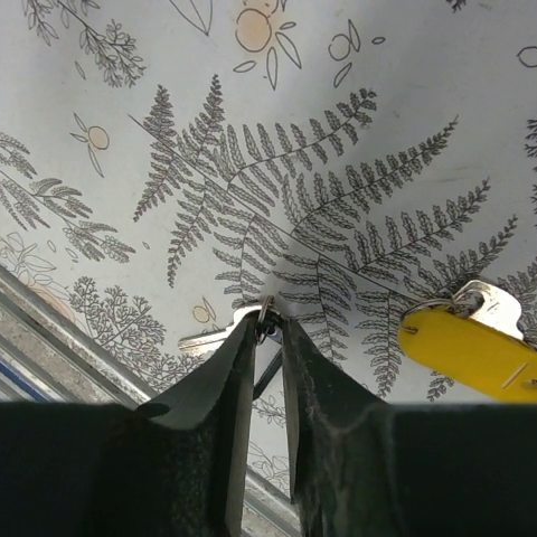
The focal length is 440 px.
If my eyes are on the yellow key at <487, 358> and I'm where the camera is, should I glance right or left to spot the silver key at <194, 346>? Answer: left
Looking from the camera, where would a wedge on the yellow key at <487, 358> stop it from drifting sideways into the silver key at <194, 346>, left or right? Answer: left
